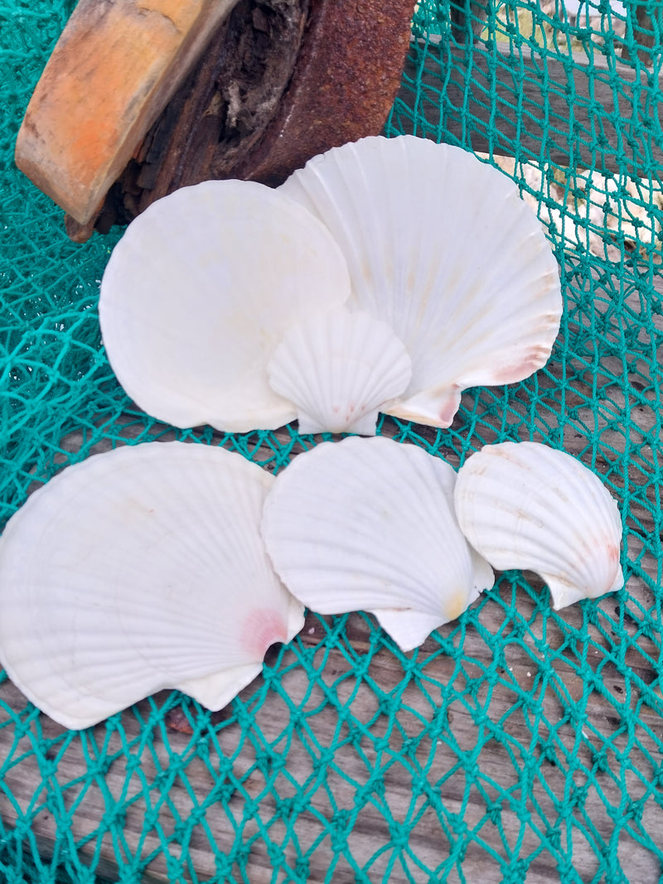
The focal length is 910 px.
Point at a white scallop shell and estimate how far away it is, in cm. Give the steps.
Location: (439, 263)
Edge pixels: (355, 143), (519, 379)
Apparent size = √((519 − 355)² + (379 − 143)²) = 287 px
Real size ≈ 12.0 cm
Depth = focal length × real size ÷ apparent size = 910 × 12.0 ÷ 287 = 38.0 cm
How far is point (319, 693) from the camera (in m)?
0.326
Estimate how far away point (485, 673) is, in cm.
32.3
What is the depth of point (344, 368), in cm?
35.2
